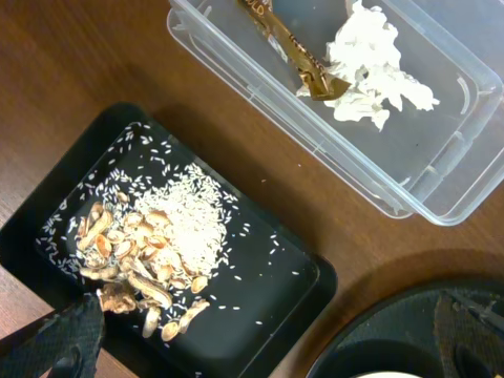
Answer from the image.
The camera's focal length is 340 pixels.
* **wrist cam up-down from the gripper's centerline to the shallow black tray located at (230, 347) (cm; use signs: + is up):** -22
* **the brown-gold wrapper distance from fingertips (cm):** 26
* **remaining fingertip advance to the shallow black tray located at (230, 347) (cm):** 17
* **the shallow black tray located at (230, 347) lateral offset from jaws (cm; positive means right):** -4
